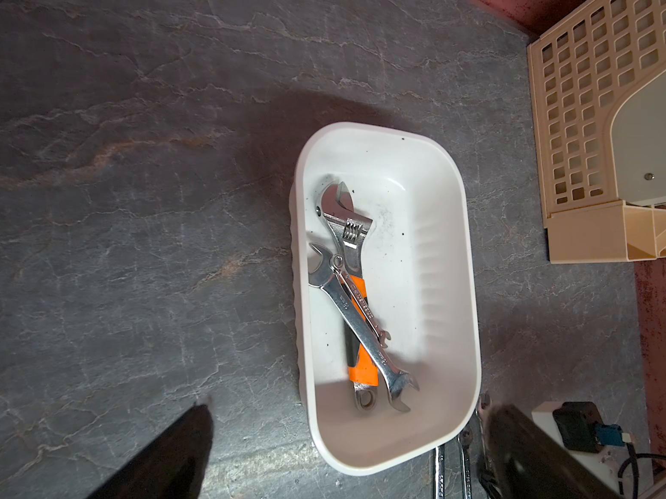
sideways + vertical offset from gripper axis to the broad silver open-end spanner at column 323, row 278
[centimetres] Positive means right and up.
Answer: -2.3, -4.4
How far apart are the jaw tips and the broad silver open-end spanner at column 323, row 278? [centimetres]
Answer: 16.2
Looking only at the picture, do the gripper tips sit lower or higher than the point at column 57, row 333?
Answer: lower
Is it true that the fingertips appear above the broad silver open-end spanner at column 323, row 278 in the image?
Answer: no
